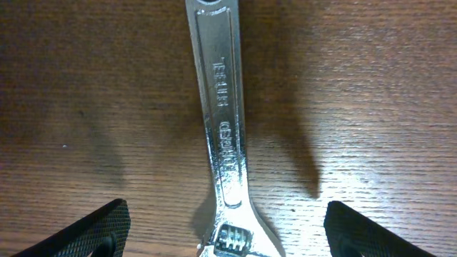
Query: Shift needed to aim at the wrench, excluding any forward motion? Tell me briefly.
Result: Needs 6 millimeters to the right and 17 millimeters down to point at the wrench.
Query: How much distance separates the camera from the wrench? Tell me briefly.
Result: Close to 104 millimeters.
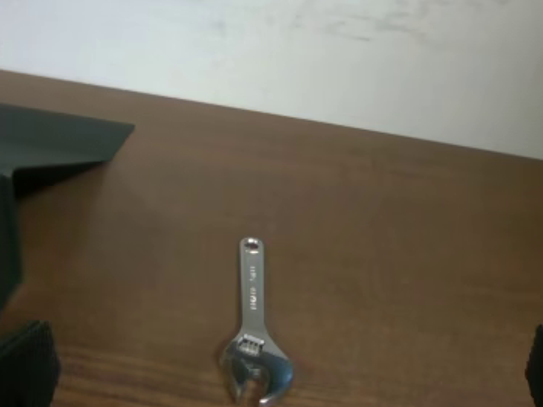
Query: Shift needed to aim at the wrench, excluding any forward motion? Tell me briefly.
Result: Needs 23 millimeters to the left and 151 millimeters down to point at the wrench.
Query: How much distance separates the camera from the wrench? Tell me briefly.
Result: Close to 288 millimeters.
